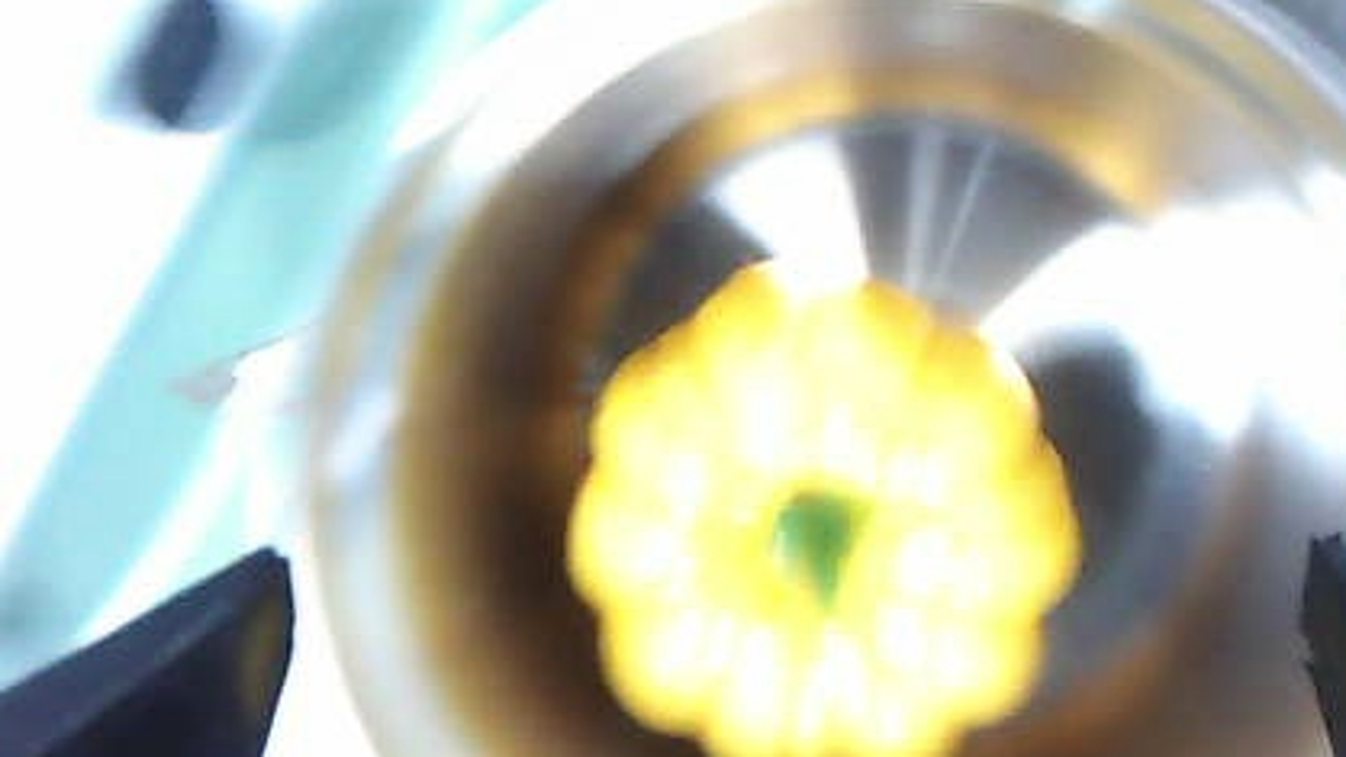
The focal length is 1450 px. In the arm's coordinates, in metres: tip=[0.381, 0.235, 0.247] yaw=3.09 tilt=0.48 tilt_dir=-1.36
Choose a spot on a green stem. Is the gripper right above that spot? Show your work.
Green stem: at (822, 529)
Where the gripper would land: (885, 495)
Gap right in the image ≈ -0.010 m
Gap up in the image ≈ -0.006 m
Image right, in the arm's axes = (cos(yaw), sin(yaw)) = (cos(3.09), sin(3.09)) = (-0.999, 0.052)
Image up, in the arm's axes = (-sin(yaw), cos(yaw)) = (-0.052, -0.999)
Move = gap right × image right + gap up × image up = -0.010 × (-0.999, 0.052) + (-0.006) × (-0.052, -0.999) = (0.010, 0.005) m
Target = tip + move = (0.381, 0.235) + (0.010, 0.005) = (0.391, 0.240) m
Length of the move = √(0.010² + 0.005²) = 0.011 m
Lined up (within 0.02 m)? 0.011 < 0.02, so yes
